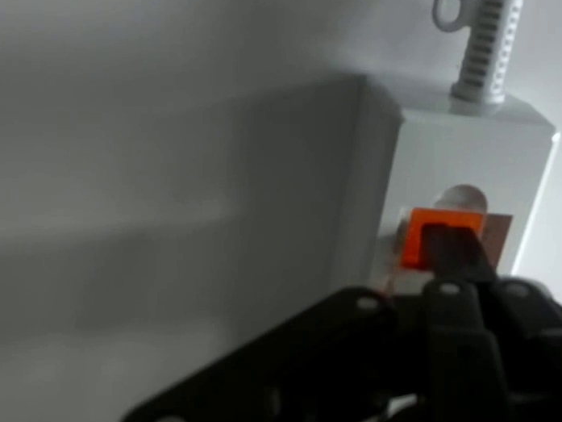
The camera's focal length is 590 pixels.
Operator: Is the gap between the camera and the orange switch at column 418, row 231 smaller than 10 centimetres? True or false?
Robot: False.
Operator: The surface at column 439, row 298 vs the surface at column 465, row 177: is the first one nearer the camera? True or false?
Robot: True.
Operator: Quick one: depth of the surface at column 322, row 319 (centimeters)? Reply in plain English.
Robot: Around 11.4 centimetres.
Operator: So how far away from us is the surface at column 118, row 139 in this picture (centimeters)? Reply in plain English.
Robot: I'd say 19.3 centimetres.
